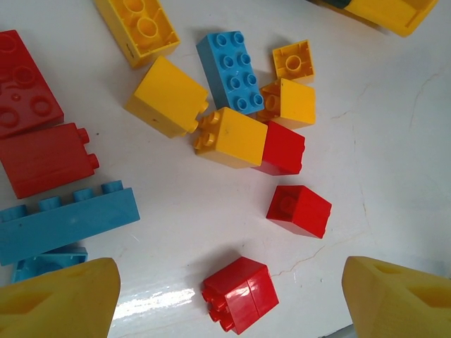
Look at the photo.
Suppose we store range-from-camera for the long blue brick at pixel (67, 222) and the flat blue brick at pixel (229, 70). Which gets the maximum of the two ranges, the flat blue brick at pixel (229, 70) or the long blue brick at pixel (67, 222)? Answer: the flat blue brick
If a scanner moves across this frame left to right, which of the yellow brick at pixel (231, 135) or the big red block at pixel (46, 158) gets scanned earlier? Answer: the big red block
If you spun the picture half a turn, which of the small red brick at pixel (238, 295) or the flat blue brick at pixel (229, 70) would sit higher in the frame? Answer: the small red brick
To help a person at the camera spot the small red brick at pixel (238, 295), should I tell them it's right or left of the big red block at pixel (46, 158)? Answer: right
In a re-render with exponential distance fog, which would show weaker contrast, the flat blue brick at pixel (229, 70) or the long blue brick at pixel (67, 222)? Answer: the flat blue brick
